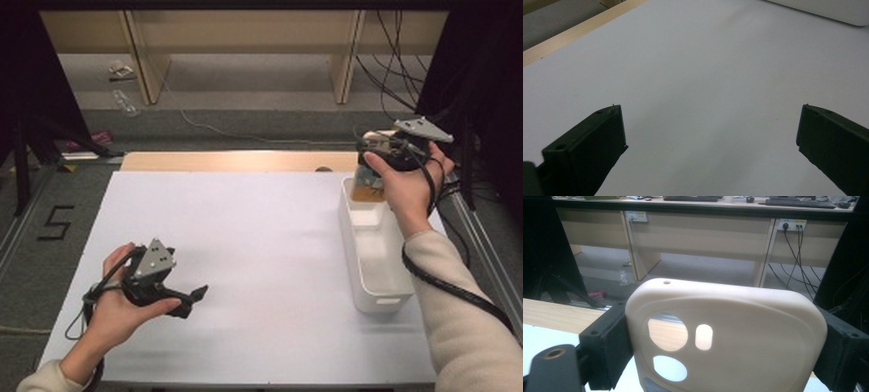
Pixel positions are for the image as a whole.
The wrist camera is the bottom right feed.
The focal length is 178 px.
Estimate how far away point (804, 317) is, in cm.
6.4
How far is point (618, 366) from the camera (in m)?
0.07
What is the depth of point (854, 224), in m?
0.87
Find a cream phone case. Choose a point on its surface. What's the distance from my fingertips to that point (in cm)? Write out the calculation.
Where the fingertips would meet: at (709, 304), depth: about 11.2 cm
Cream phone case: at (727, 339), depth: about 7.1 cm
Forward = object depth - fingertip depth = 7.1 - 11.2 = -4.1 cm
Right of the fingertips: about 0.4 cm
Down from the fingertips: about 1.1 cm
Distance = sqrt(forward^2 + right^2 + down^2) = sqrt((-4.1)^2 + 0.4^2 + 1.1^2) = 4.3 cm
